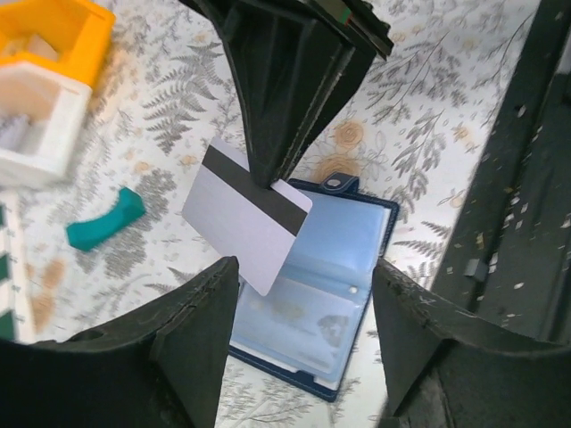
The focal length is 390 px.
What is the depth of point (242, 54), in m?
0.20
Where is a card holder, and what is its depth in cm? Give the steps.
Location: (297, 323)
Endpoints: (277, 376), (345, 175)
Size in pixels = √((345 − 277)² + (376 − 175)²) = 212 px
Actual size ≈ 16.2 cm
Distance from the camera = focal length × actual size ÷ size in pixels = 390 × 16.2 ÷ 212 = 29.8 cm
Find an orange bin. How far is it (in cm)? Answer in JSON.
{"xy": [50, 33], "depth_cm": 51.3}
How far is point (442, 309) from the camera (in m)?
0.09
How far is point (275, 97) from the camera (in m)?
0.18
